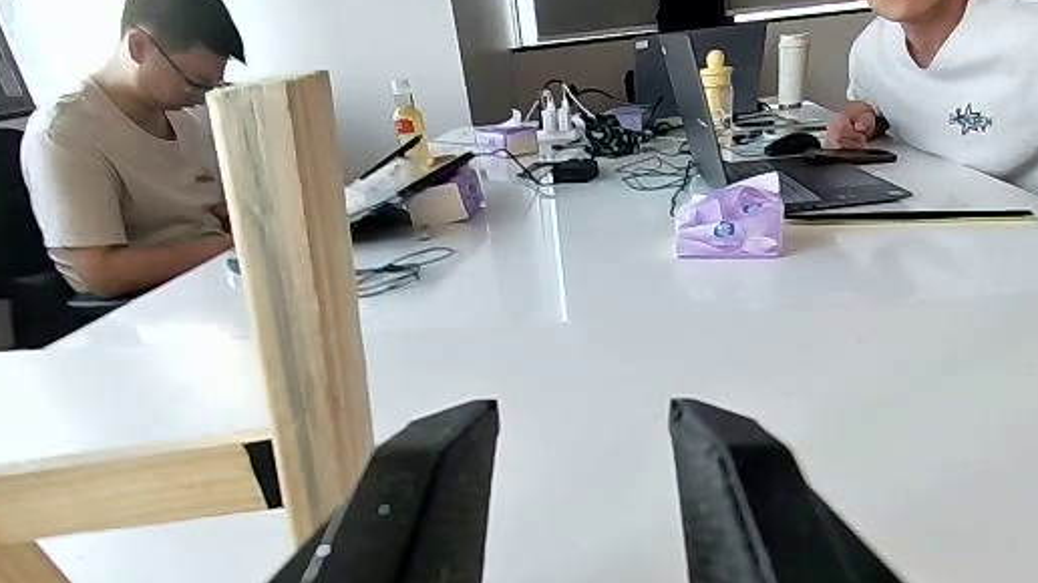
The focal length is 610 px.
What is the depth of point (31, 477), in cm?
16.9
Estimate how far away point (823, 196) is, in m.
0.83
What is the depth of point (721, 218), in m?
0.68
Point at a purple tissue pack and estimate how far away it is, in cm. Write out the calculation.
Pixel: (737, 222)
Edge pixels: (676, 217), (783, 217)
Apparent span = 783 − 676 = 107 px
Actual span ≈ 11.9 cm
Distance = focal length × actual span ÷ apparent span = 610 × 11.9 ÷ 107 = 67.8 cm
